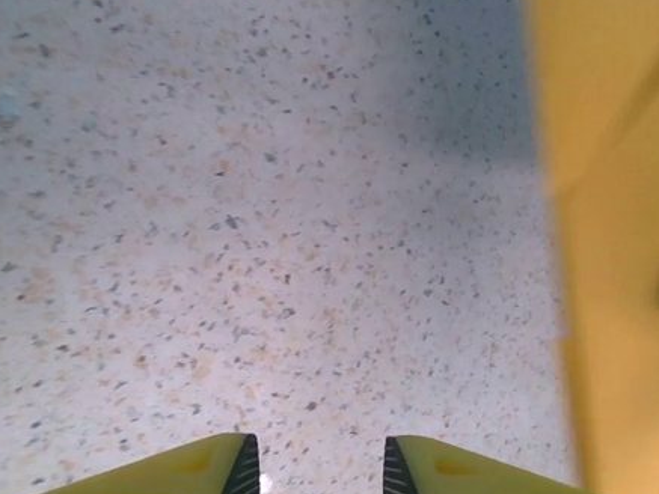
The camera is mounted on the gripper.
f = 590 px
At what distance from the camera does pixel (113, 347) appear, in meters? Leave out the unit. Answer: 0.170
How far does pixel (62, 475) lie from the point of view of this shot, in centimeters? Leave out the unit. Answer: 16.2
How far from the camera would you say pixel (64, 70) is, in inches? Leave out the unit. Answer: 6.2
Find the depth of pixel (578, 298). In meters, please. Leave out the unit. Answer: 0.160
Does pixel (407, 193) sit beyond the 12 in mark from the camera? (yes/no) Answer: No
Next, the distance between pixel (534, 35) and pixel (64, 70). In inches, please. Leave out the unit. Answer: 4.9
